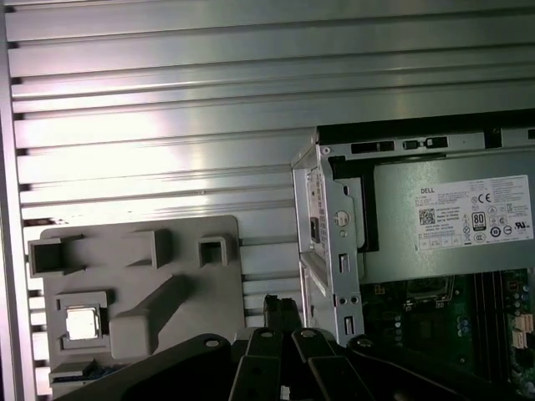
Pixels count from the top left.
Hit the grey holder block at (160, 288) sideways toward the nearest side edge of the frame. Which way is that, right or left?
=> left
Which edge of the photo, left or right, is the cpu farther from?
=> right
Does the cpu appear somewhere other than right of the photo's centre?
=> yes
